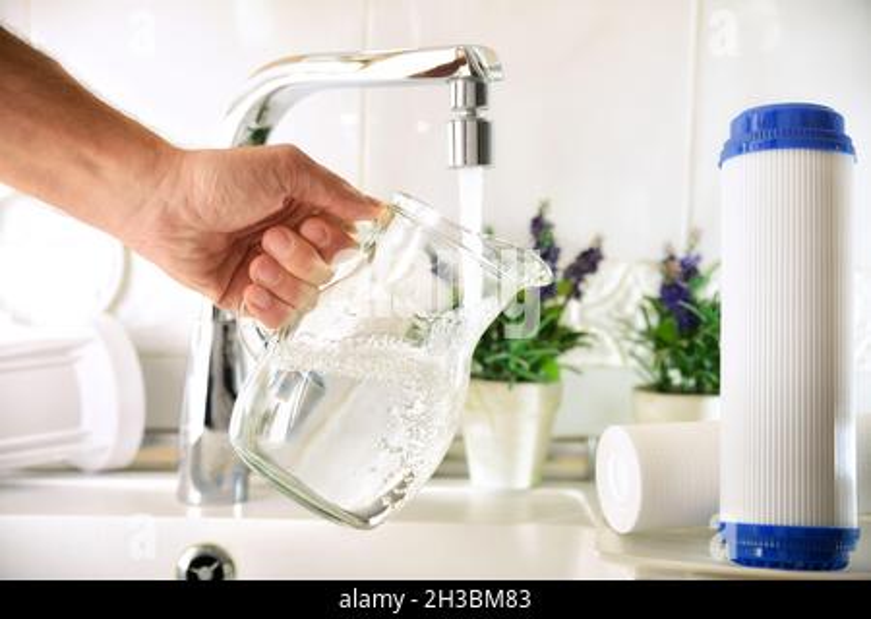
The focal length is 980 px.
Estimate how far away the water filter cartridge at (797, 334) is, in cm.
49.6
